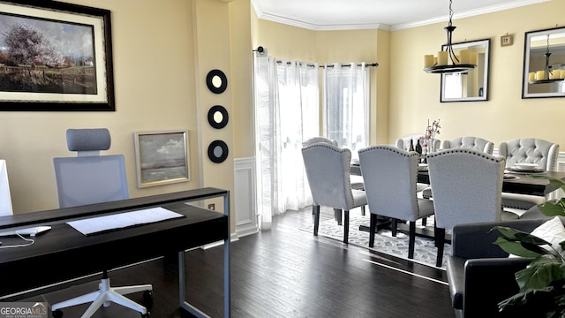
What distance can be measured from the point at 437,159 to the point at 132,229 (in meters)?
2.38

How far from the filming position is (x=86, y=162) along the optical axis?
2.75 m

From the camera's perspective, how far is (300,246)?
4.07 meters

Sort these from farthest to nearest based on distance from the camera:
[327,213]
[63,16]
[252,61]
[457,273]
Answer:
[327,213]
[252,61]
[63,16]
[457,273]

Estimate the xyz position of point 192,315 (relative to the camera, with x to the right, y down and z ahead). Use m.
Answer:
(-0.60, 1.05, 2.65)

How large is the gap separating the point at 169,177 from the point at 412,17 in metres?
4.14

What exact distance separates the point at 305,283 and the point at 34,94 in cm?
254

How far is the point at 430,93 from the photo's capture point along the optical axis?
5930mm

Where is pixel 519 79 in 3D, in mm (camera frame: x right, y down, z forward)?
(3006, -1002, 5027)

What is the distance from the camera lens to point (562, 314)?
118 centimetres

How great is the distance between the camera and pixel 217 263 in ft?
11.9

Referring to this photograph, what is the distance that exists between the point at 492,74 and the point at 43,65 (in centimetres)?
514

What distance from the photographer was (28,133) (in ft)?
9.80

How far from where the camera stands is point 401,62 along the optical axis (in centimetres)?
621

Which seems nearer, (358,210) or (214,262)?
(214,262)

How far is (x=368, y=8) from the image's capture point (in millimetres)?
5168

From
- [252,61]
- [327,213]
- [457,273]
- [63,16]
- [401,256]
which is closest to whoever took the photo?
[457,273]

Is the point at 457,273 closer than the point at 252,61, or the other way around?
the point at 457,273

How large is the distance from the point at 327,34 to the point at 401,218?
3476 millimetres

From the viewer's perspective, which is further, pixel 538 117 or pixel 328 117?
pixel 328 117

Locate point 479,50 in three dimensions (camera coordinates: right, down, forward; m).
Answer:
(2.66, -1.46, 5.34)

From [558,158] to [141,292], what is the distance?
4.75 metres

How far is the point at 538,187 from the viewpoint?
3.16 meters
